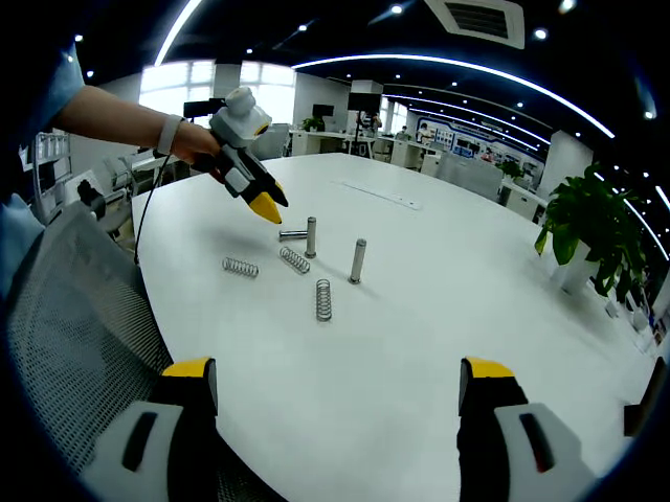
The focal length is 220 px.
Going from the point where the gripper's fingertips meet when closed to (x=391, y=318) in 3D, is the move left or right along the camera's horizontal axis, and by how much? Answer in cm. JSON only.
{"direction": "right", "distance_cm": 5.4}

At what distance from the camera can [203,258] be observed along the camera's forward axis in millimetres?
287

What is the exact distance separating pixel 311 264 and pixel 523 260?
498 millimetres

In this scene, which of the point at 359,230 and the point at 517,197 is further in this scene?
the point at 517,197

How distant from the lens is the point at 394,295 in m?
0.270

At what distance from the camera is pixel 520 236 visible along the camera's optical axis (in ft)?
1.755

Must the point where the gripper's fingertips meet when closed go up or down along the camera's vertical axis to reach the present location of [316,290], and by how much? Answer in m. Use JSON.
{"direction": "up", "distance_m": 0.025}

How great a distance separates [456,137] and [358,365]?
25.182 ft

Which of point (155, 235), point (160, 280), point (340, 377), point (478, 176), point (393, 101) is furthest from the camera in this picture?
point (393, 101)

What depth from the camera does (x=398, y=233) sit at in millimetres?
415

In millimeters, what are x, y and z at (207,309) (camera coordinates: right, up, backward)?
(-148, -57, -214)

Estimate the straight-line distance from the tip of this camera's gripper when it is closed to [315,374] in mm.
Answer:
67

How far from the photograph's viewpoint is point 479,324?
23.4 cm

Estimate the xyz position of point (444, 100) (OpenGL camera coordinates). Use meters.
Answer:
(3.126, 4.705, -4.764)

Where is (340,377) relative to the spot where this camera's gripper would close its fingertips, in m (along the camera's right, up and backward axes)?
(-0.003, -0.042, -0.049)

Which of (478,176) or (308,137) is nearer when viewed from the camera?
(478,176)

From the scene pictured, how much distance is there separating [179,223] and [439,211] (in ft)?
2.112

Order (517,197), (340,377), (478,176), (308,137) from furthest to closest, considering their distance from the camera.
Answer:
(308,137)
(517,197)
(478,176)
(340,377)

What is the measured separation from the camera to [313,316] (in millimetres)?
230

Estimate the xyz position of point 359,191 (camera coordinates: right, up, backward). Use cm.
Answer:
(5.8, 19.1, -60.8)

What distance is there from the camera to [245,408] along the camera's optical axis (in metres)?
0.136

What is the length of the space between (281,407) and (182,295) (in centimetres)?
18.2

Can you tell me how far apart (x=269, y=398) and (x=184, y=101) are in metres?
4.725

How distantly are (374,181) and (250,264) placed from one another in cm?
57.8

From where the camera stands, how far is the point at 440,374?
0.178 m

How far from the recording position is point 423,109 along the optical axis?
5779mm

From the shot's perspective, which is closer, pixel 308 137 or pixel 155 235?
pixel 155 235
